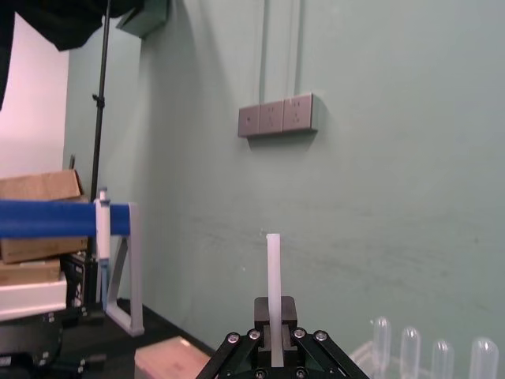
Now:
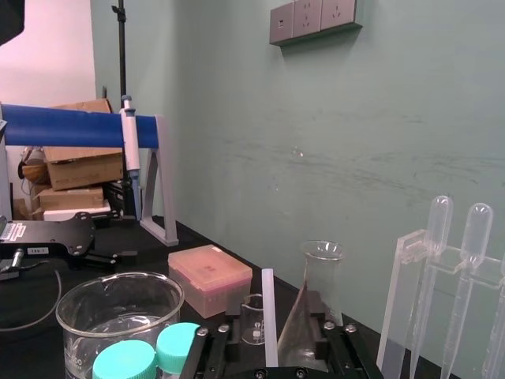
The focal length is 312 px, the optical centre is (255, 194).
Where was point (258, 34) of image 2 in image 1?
[227, 126]
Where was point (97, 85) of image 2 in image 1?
[65, 154]
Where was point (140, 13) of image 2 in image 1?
[117, 94]
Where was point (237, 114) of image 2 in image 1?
[207, 194]
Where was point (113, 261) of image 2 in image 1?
[80, 370]
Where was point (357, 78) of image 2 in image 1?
[315, 173]
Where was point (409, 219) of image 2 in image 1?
[367, 303]
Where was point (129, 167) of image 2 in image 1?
[99, 255]
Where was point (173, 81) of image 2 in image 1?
[144, 158]
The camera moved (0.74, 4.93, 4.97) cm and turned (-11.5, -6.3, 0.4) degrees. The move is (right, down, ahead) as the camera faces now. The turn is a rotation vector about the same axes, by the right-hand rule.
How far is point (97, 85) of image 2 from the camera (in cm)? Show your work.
In image 1: (65, 154)
Lens distortion: small
Corrected for the turn = (65, 154) rotated by (11.5, 6.3, -0.4) degrees = (102, 93)
Disparity in y = 93 - 85 = 8 px, too small to triangulate
Depth by eye ≈ 245.1 cm
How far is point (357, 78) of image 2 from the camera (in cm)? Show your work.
In image 1: (315, 173)
Lens distortion: small
Corrected for the turn = (315, 173) rotated by (11.5, 6.3, -0.4) degrees = (354, 106)
Disparity in y = 106 - 78 = 28 px
Pixels from centre = 106 - 194 = -88 px
Depth = (focal length * move down - pixels from centre * move ahead) / disparity = (312 * 4.93 - (-88) * 4.97) / 28 = (1538.16 - (-437.36)) / 28 = 1975.52 / 28 = 70.6 cm
